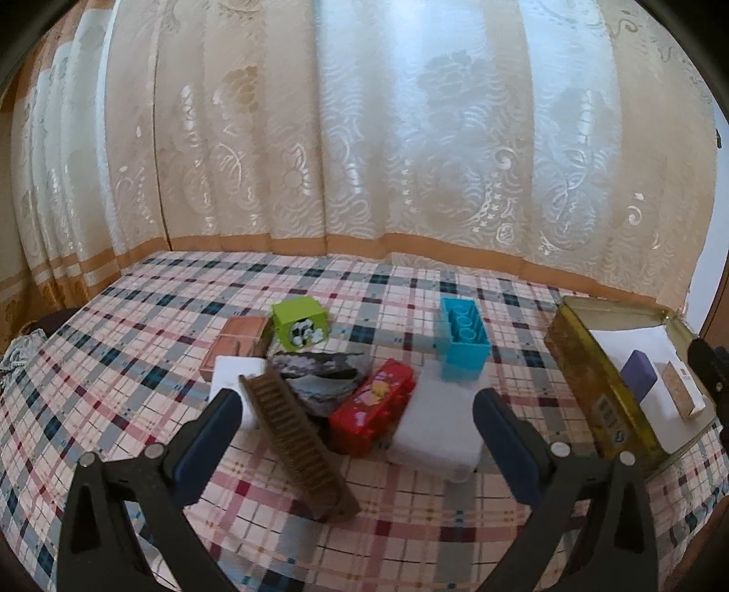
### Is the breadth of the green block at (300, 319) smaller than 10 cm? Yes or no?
Yes

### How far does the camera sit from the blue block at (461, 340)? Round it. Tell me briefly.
19 cm or so.

